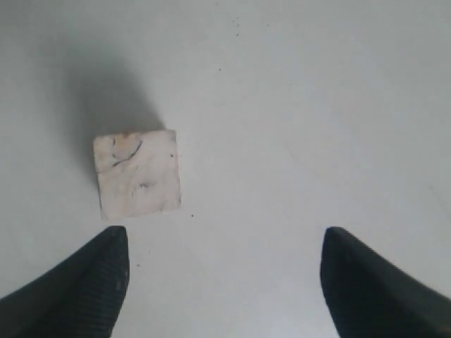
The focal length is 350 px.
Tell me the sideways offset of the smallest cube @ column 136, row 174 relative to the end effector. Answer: For the smallest cube @ column 136, row 174: 1.6 inches to the left.
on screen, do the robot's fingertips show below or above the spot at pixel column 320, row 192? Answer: The robot's fingertips appear below the spot at pixel column 320, row 192 in the shot.
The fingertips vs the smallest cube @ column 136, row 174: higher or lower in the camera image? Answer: In the camera image, the fingertips appear lower than the smallest cube @ column 136, row 174.
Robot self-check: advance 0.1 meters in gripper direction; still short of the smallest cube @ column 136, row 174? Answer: no
